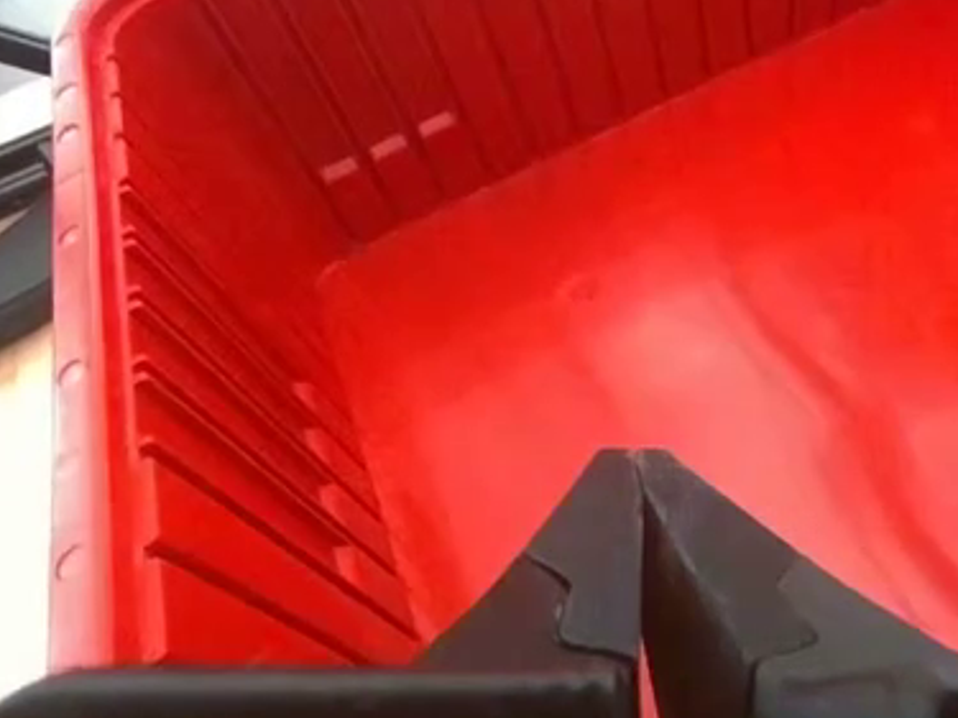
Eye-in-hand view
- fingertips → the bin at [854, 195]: 42 centimetres
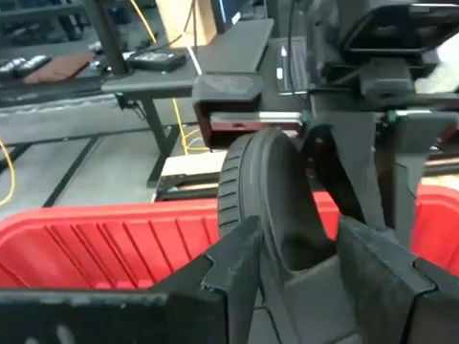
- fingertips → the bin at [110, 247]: 36 centimetres
